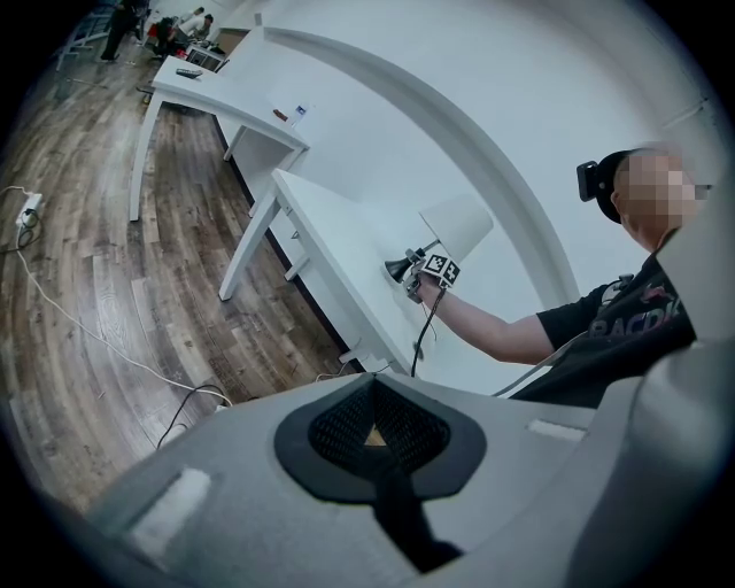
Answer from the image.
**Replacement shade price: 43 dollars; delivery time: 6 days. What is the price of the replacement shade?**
43 dollars

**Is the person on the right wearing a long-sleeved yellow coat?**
No, a dark short-sleeved shirt.

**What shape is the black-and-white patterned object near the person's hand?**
A cube

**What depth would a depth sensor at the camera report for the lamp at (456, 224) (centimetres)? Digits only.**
46.8

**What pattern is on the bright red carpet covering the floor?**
There is no red carpet; the floor is brownish-grey wood-look planks.

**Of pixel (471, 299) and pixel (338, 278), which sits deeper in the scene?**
pixel (471, 299)

